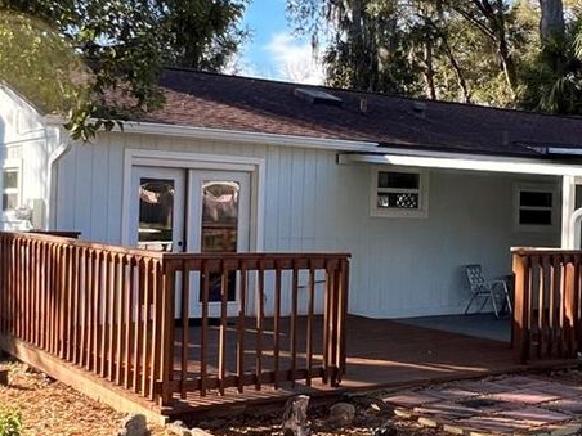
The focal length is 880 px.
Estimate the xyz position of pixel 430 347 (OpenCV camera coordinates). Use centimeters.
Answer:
(149, 138, 940)

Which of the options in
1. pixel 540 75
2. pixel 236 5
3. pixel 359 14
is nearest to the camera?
pixel 236 5

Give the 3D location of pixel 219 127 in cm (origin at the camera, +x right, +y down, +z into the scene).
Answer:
(-83, -104, 1014)

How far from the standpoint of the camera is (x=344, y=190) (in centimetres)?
1170

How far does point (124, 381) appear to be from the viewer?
672 cm

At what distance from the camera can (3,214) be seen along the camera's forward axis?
1124 cm

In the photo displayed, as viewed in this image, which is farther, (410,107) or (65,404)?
(410,107)

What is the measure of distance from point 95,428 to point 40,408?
815mm

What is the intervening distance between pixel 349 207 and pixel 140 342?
572 centimetres

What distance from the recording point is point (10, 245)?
29.7 ft

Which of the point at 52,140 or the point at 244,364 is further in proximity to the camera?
the point at 52,140

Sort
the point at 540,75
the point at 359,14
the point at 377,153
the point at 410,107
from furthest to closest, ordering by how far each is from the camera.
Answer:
the point at 359,14 > the point at 540,75 > the point at 410,107 > the point at 377,153

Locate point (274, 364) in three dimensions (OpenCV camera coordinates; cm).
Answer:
(-13, 114, 686)

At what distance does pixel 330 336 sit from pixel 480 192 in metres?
6.81

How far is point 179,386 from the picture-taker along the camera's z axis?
640 centimetres

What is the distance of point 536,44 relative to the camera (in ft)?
86.3

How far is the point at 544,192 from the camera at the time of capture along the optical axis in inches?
548

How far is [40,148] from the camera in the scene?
1000 cm

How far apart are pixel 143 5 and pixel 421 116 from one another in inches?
361

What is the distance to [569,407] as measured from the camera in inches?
289

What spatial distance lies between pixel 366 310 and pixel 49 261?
16.9 ft

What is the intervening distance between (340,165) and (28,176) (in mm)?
3975
